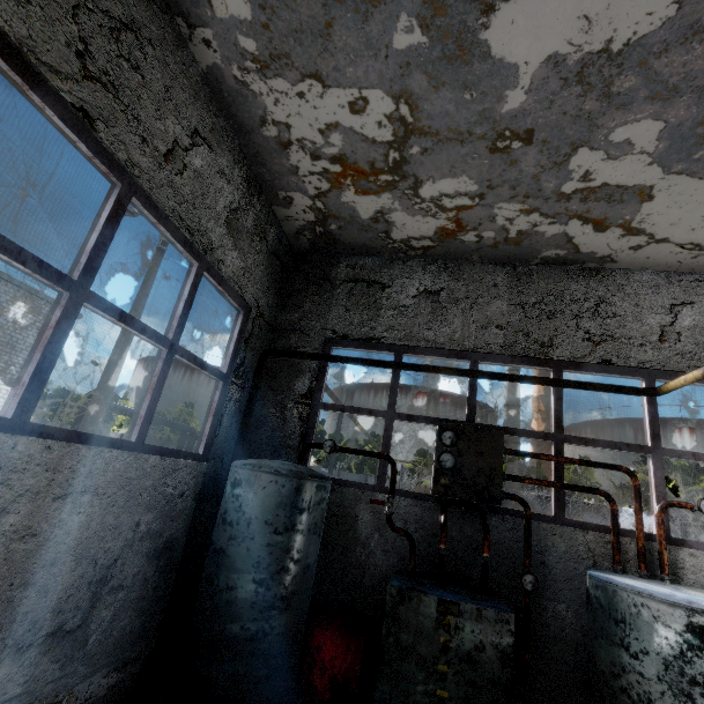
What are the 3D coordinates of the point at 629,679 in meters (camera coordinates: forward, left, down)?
(3.42, -2.61, 3.08)

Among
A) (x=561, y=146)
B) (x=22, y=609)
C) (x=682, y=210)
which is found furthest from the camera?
(x=682, y=210)

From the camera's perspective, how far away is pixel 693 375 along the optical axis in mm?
4211

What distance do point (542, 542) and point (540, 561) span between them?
0.79ft

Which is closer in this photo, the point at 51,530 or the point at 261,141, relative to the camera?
the point at 51,530

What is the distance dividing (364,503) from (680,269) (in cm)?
650

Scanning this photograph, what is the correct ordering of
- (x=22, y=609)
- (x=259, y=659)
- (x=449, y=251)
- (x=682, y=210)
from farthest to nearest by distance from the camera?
(x=449, y=251)
(x=682, y=210)
(x=259, y=659)
(x=22, y=609)

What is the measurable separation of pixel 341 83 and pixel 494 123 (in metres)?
1.84

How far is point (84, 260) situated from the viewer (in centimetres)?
328

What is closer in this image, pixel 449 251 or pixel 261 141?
pixel 261 141

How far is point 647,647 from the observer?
3363 mm

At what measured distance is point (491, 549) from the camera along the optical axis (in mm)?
5189

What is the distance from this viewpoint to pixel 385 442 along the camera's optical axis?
6.02m

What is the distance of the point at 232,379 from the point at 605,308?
20.4ft

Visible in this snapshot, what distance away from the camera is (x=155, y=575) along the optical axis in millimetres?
4484

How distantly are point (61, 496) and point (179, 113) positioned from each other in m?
4.02

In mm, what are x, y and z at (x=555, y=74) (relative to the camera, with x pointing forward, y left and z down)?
(3765, -2083, -2835)

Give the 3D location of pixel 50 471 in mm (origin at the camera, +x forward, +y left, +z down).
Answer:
(3107, 2501, 991)

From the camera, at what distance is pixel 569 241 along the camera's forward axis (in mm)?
5949

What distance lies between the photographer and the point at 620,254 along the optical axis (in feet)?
19.8

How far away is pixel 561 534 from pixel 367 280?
16.9 ft

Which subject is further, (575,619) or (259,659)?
(575,619)

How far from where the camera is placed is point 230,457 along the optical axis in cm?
593
